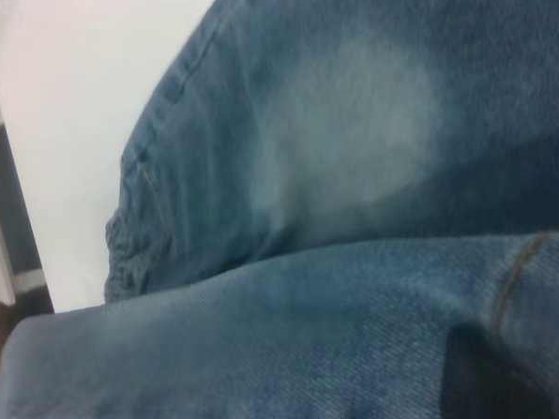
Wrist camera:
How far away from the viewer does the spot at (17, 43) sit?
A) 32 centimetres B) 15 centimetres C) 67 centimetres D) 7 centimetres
C
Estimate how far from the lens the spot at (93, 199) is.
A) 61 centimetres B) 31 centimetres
A
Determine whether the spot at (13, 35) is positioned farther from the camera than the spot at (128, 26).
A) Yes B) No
A
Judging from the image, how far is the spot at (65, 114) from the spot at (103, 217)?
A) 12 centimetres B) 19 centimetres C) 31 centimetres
A
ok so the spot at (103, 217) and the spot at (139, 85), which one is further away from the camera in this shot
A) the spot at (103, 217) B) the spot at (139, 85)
A
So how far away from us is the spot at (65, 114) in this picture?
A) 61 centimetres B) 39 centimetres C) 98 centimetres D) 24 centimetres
A
